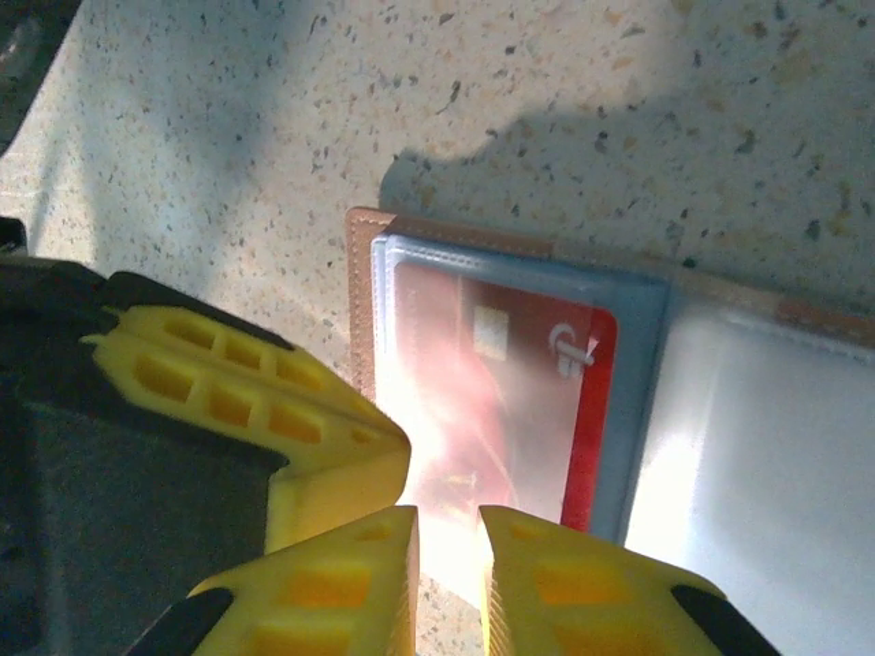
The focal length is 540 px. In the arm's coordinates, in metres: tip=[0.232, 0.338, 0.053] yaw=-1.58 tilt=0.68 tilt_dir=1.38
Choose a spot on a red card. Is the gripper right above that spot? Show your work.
Red card: at (512, 368)
Going straight down, the gripper lands at: (530, 459)
Gap right in the image ~ -0.006 m
Gap up in the image ~ 0.020 m
Image right, in the arm's axes = (cos(yaw), sin(yaw)) = (cos(-1.58), sin(-1.58)) = (-0.009, -1.000)
Image up, in the arm's axes = (-sin(yaw), cos(yaw)) = (1.000, -0.009)
Move = gap right * image right + gap up * image up = -0.006 * (-0.009, -1.000) + 0.020 * (1.000, -0.009) = (0.020, 0.006) m
New position = tip + move = (0.232, 0.338) + (0.020, 0.006) = (0.252, 0.344) m
Distance to move = sqrt(0.020**2 + 0.006**2) = 0.021 m
Lined up (within 0.02 m)? 0.021 >= 0.02, so no
